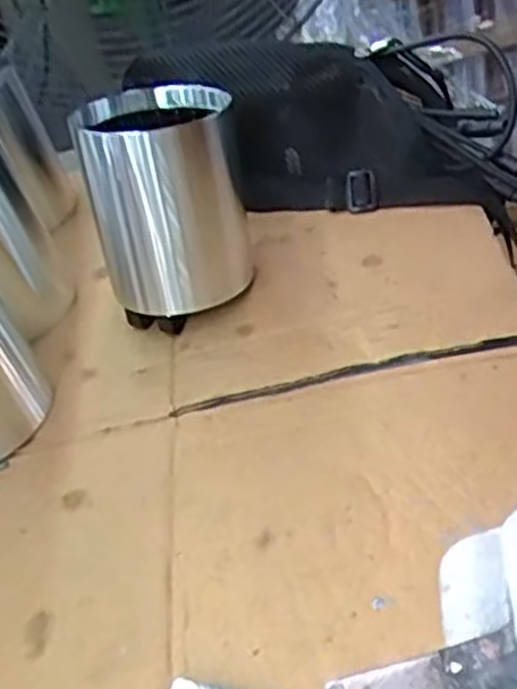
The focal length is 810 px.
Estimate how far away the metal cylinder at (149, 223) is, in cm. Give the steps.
Opposite edges: (119, 92), (180, 333)
True size ~ 14.8 cm
Size in pixels = sqrt((180 - 119)**2 + (333 - 92)**2) = 249 px
Depth = focal length * true size / size in pixels = 810 * 14.8 / 249 = 48.1 cm
